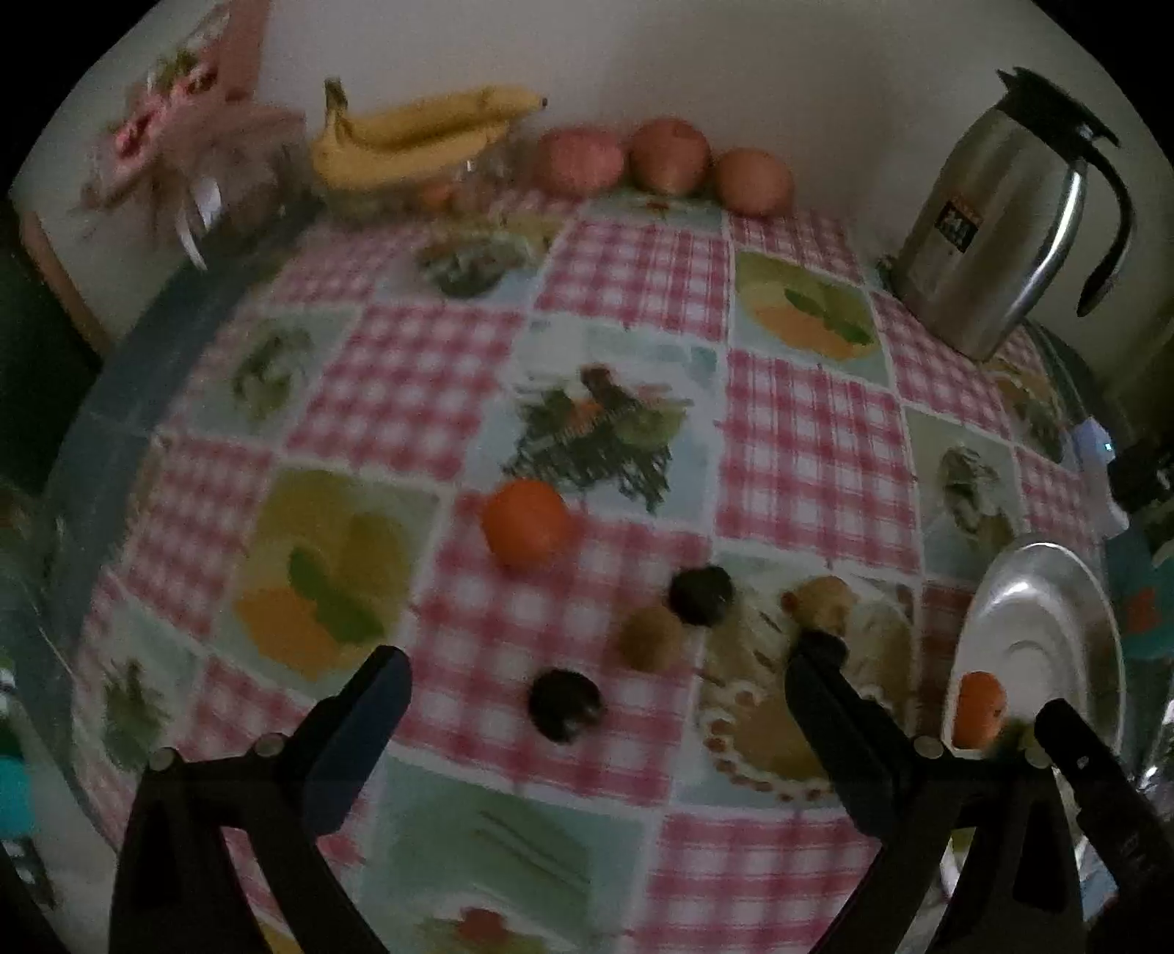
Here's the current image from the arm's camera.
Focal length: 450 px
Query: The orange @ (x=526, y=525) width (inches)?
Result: Around 1.5 inches.
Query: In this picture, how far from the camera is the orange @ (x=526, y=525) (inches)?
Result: Around 7.1 inches.
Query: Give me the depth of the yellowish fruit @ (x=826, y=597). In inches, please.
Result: Around 6.9 inches.
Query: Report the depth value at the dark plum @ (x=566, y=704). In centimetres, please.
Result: Around 16.0 centimetres.
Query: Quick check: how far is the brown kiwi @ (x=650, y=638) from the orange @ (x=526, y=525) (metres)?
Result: Around 0.066 metres.
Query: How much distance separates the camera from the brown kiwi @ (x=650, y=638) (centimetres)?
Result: Around 16.9 centimetres.
